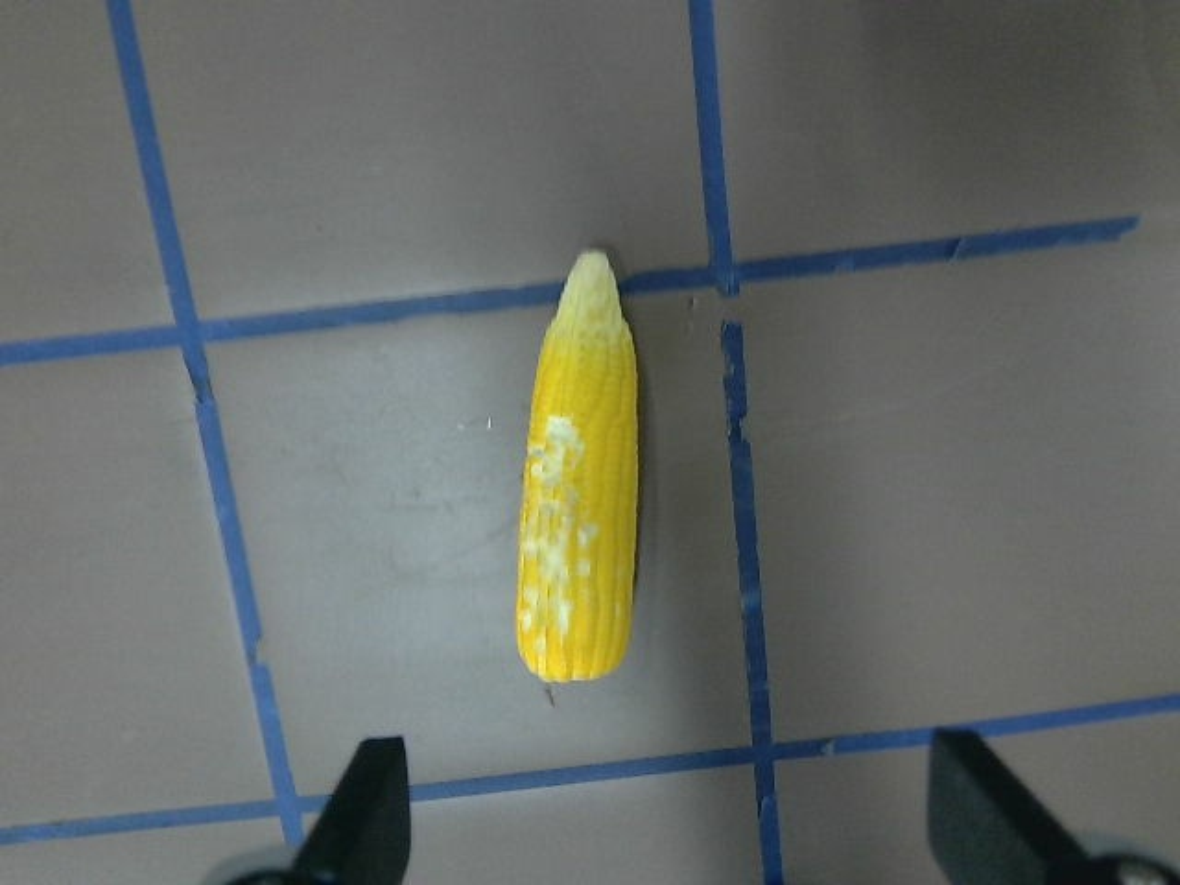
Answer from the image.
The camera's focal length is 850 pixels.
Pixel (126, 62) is 0.0 centimeters above the tabletop.
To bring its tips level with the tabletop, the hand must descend 24.0 centimeters.
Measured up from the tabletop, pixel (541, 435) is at 3.8 centimeters.
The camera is 38.2 centimeters above the tabletop.
